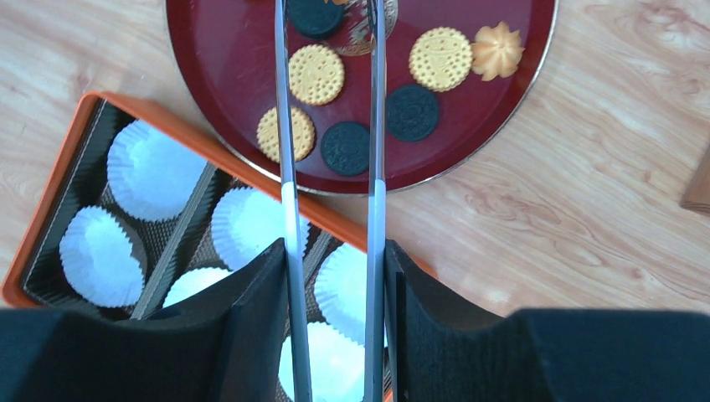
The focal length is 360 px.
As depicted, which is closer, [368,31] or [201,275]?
[368,31]

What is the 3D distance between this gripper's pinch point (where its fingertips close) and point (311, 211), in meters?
0.13

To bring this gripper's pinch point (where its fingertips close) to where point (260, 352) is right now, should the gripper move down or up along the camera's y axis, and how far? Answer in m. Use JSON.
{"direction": "down", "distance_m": 0.018}

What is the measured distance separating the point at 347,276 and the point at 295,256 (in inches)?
7.80

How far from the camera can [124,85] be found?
323mm

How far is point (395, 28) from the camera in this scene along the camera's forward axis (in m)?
0.29

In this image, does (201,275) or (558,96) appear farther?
(201,275)

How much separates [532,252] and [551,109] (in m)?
0.12

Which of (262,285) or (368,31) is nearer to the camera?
(262,285)

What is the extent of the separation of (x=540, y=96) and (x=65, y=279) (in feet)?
1.47

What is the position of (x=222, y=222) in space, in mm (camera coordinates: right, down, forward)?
(-113, 21, 315)

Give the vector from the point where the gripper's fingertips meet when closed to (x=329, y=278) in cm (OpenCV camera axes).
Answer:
(-1.4, 5.0, 16.7)

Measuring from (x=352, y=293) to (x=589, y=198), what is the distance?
0.22 metres

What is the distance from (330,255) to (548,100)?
0.727ft

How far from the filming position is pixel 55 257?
32.0 cm

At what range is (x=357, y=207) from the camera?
0.32 metres

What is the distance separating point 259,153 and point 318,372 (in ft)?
0.68

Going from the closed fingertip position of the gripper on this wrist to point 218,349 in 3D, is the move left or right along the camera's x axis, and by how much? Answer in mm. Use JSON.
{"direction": "left", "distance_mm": 17}

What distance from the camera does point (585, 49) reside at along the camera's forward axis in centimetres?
28.6

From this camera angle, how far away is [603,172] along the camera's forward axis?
29.7cm

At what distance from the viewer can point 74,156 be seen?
28.6cm

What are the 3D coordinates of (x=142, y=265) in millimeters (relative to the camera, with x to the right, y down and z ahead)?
(-183, 59, 314)

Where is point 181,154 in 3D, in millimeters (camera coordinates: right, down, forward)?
(-149, -39, 314)

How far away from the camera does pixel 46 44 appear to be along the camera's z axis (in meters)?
0.32

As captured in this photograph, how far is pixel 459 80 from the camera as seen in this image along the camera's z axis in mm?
284
